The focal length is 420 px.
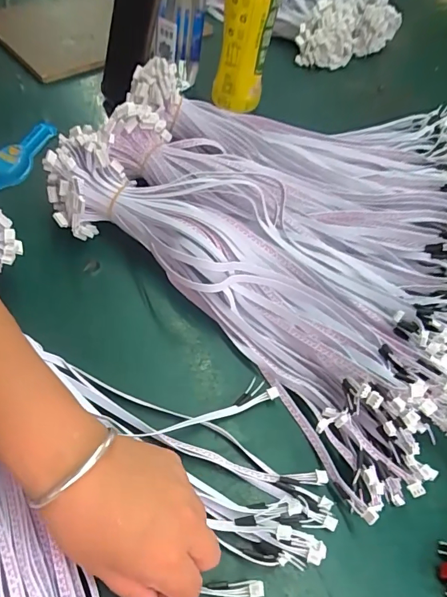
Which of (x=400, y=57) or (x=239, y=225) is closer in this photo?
(x=239, y=225)

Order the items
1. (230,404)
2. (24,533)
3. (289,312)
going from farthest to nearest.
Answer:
(289,312), (230,404), (24,533)

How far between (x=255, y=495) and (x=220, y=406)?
75 mm

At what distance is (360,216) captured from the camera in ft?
1.540

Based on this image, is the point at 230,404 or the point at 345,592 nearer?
the point at 345,592

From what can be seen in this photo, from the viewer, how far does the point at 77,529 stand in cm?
19.3

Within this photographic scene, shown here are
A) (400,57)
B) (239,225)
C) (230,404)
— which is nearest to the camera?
(230,404)

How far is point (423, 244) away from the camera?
43.8 centimetres

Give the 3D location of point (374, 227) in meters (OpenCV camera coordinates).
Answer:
(0.147, -0.063, 0.462)

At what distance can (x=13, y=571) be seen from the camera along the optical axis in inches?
8.29

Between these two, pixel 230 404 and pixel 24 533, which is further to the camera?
pixel 230 404

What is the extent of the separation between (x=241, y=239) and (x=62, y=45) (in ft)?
1.646

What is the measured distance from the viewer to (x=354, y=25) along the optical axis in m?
0.739

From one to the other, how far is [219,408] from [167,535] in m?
0.140

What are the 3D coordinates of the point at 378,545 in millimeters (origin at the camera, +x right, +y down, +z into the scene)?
(112, 180, 290)

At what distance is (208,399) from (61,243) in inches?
8.58

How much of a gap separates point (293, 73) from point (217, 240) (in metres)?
0.466

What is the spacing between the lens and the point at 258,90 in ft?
2.055

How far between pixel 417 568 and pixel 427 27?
2.963 feet

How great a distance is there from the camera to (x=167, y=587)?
0.657ft

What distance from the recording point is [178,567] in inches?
7.86

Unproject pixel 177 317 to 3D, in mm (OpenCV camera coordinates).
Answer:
(-46, 22, 403)

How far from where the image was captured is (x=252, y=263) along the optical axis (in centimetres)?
40.2
